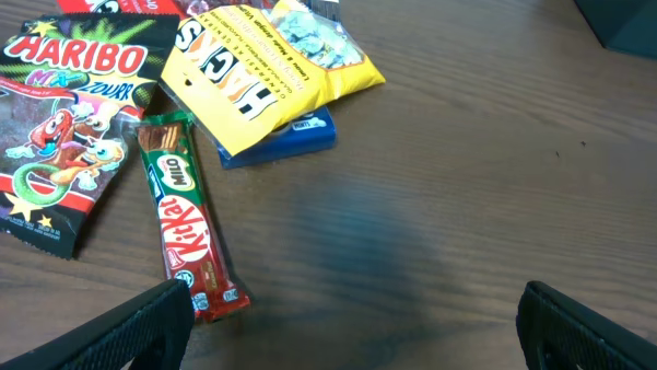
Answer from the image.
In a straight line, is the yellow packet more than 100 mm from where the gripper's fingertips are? yes
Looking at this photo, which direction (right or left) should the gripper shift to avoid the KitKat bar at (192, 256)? right
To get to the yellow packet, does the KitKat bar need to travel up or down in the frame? up
